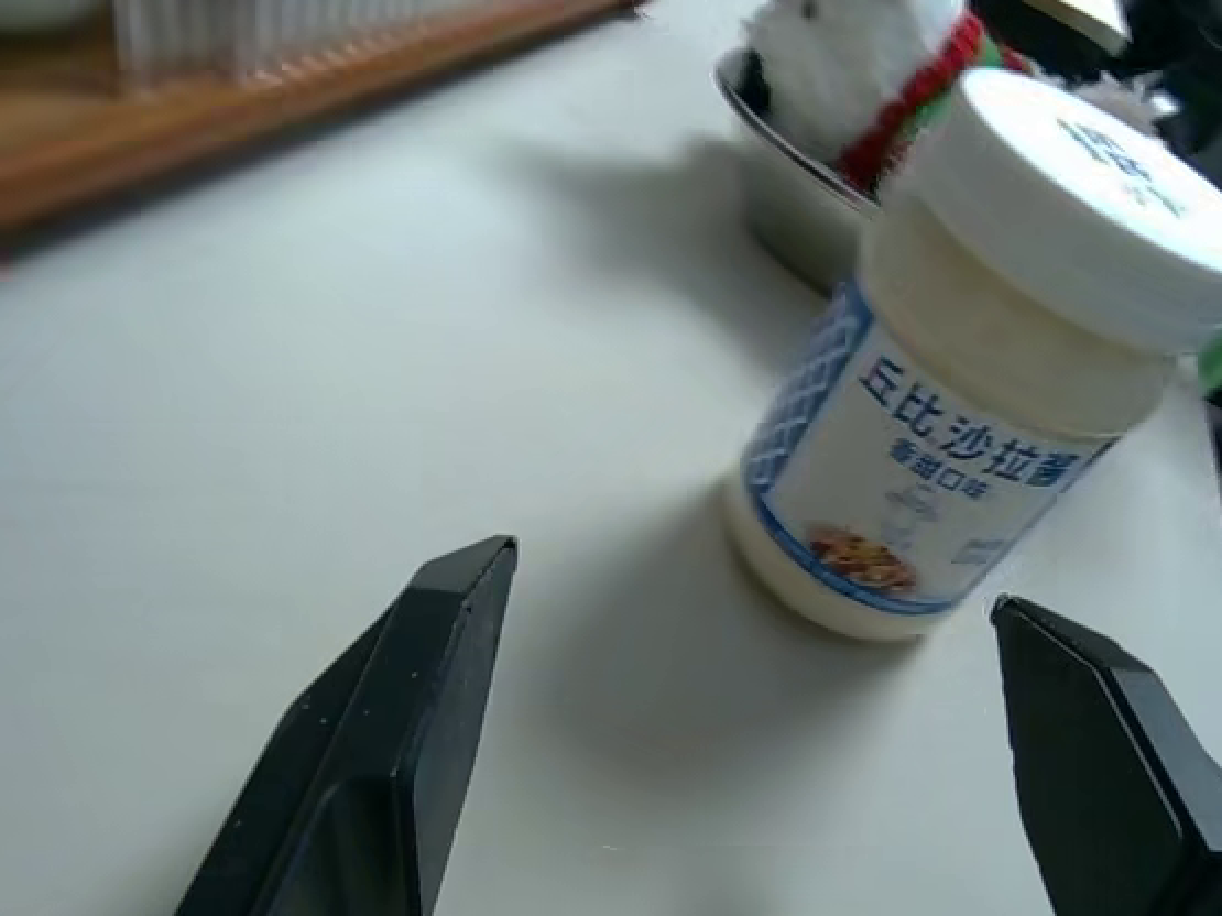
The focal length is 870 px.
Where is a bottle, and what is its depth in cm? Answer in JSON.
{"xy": [1049, 258], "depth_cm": 12.7}
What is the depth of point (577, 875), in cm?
13.4
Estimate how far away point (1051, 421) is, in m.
0.139
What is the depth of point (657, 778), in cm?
15.1
